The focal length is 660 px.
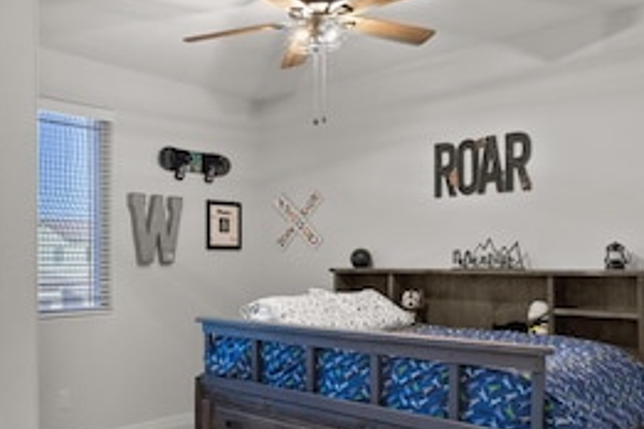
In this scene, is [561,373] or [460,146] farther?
[460,146]

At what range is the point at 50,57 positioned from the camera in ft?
14.0

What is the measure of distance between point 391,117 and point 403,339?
2463mm

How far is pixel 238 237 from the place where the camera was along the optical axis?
5597 mm

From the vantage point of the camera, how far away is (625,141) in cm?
432

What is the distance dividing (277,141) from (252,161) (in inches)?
10.7

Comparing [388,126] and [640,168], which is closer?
[640,168]

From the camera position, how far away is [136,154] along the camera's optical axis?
4816mm

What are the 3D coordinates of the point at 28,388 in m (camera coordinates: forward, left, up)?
(1.38, 0.67, -0.40)

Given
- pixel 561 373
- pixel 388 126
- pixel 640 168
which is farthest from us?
pixel 388 126

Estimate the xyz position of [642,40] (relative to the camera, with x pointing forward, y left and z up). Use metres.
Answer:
(4.30, -1.73, 0.96)

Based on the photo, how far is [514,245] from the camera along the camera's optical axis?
4616 mm

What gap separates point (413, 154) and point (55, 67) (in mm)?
2610

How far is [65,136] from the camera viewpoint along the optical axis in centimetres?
436

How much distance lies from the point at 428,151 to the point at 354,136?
0.63 meters

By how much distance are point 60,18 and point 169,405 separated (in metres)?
2.88

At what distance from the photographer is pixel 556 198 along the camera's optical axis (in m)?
4.50

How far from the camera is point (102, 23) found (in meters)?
4.01

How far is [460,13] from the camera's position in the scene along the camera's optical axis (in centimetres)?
428

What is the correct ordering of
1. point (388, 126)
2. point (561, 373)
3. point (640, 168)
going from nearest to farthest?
point (561, 373) < point (640, 168) < point (388, 126)

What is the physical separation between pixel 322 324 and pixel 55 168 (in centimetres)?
212

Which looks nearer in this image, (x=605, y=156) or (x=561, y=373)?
(x=561, y=373)

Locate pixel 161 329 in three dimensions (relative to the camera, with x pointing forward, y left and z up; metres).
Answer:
(4.87, 1.25, -0.88)
